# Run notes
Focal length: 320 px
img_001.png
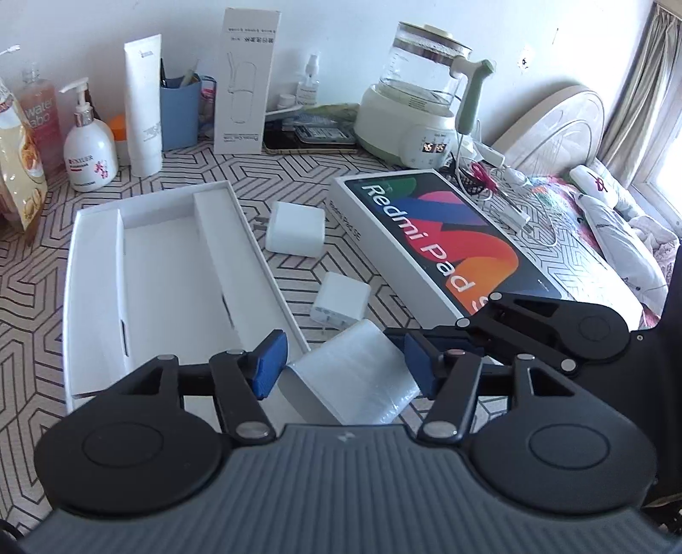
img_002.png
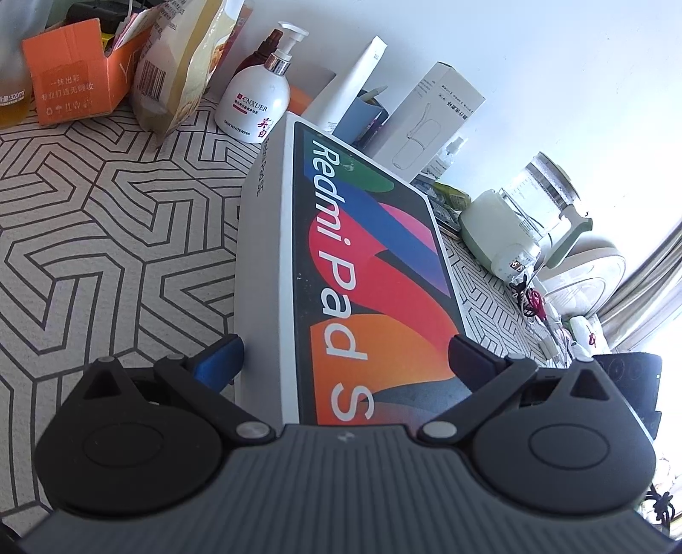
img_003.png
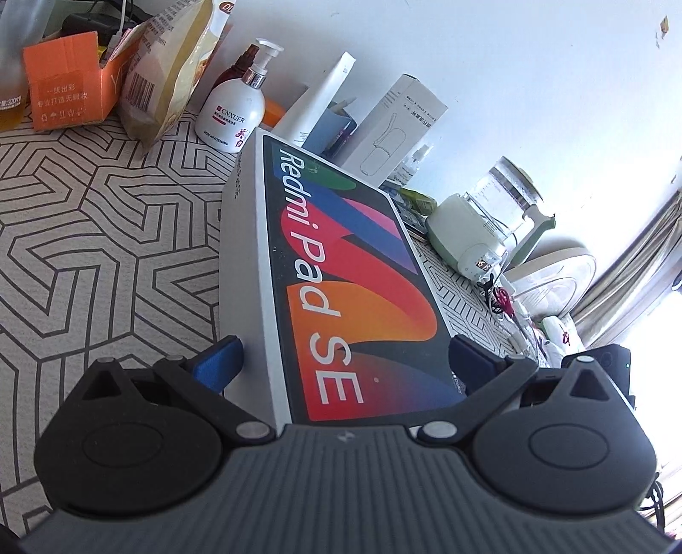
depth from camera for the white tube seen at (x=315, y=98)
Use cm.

approximately 33.8 centimetres

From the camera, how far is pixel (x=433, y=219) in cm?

approximately 60.2 centimetres

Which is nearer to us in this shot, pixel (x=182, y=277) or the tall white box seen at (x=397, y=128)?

pixel (x=182, y=277)

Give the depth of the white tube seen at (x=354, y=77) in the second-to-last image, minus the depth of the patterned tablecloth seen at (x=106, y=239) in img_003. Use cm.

13.0 centimetres

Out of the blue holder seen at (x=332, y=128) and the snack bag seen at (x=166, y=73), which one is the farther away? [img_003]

the blue holder

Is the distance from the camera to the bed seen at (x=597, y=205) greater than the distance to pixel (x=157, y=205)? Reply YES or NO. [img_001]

YES

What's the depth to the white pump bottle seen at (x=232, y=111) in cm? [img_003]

approximately 31.6 centimetres

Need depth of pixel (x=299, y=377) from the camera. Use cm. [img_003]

approximately 12.2 centimetres

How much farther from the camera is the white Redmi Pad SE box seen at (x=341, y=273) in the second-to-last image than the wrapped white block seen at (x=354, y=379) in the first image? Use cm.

3.8 centimetres

